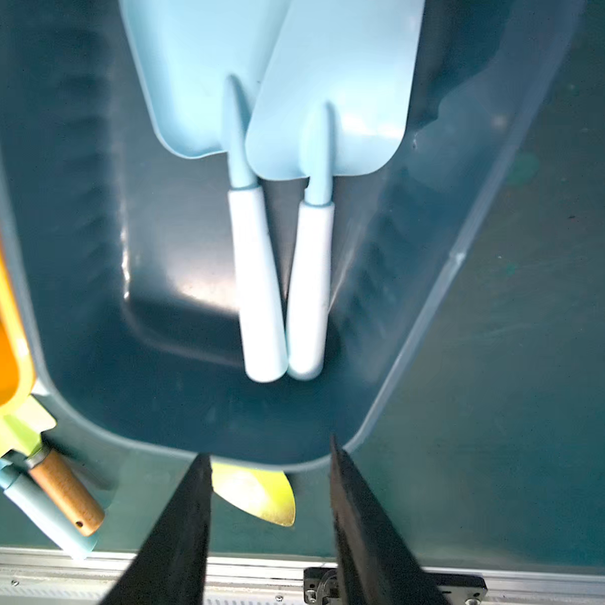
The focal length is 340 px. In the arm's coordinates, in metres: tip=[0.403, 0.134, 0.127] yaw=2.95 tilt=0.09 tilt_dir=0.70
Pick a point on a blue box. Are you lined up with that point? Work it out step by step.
Blue box: pixel (398, 252)
Where the gripper would land: (286, 281)
Error right in the picture ~ 0.050 m
Error up in the picture ~ 0.025 m
Picture right, in the arm's axes = (cos(yaw), sin(yaw)) = (cos(2.95), sin(2.95)) = (-0.982, 0.190)
Picture up, in the arm's axes = (-sin(yaw), cos(yaw)) = (-0.190, -0.982)
Move = error right * picture right + error up * picture up = 0.050 * (-0.982, 0.190) + 0.025 * (-0.190, -0.982) = (-0.054, -0.015) m
Goal = tip + move = (0.403, 0.134) + (-0.054, -0.015) = (0.349, 0.119) m
Distance to move = sqrt((-0.054)**2 + (-0.015)**2) = 0.056 m
Lined up (within 0.02 m)? 0.056 >= 0.02, so no
